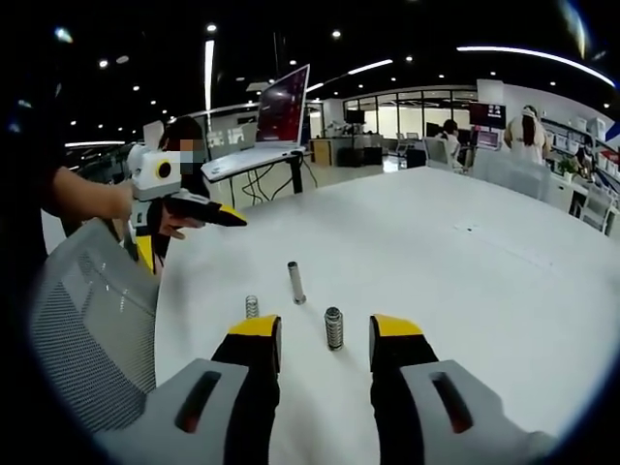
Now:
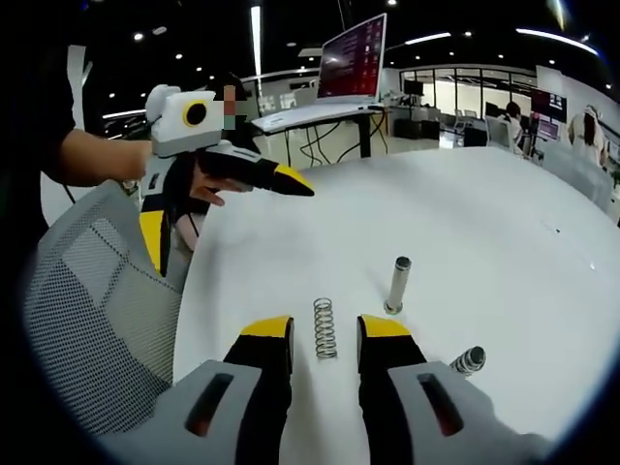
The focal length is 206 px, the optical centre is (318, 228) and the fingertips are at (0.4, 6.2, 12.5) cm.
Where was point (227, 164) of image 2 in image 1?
[186, 206]
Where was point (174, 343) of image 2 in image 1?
[153, 355]
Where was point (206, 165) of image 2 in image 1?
[171, 207]
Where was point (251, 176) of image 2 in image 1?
[204, 215]
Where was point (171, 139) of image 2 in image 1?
[148, 188]
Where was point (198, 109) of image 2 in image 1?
[165, 167]
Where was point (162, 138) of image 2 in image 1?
[141, 186]
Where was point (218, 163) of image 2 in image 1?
[179, 206]
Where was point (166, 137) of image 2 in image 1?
[144, 186]
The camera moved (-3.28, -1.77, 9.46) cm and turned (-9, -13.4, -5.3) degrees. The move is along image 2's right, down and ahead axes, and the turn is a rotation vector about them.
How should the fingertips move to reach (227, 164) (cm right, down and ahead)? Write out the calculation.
Same point in image 1: (186, 206)
Lens distortion: too large to triangulate
Estimated depth: about 19.8 cm
Right of the camera: about -9.8 cm
Down from the camera: about -6.9 cm
From the fingertips = (right, down, depth) - fingertips = (-9.8, -6.9, 19.8) - (0.4, 6.2, 12.5) = (-10.2, -13.1, 7.3) cm
Between the fingers? no
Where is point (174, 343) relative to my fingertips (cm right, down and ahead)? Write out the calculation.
Same point in image 1: (153, 355)
Lens distortion: too large to triangulate
Estimated depth: about 15.7 cm
Right of the camera: about -15.7 cm
Down from the camera: about 12.6 cm
From the fingertips = (right, down, depth) - fingertips = (-15.7, 12.6, 15.7) - (0.4, 6.2, 12.5) = (-16.1, 6.4, 3.2) cm
Between the fingers? no
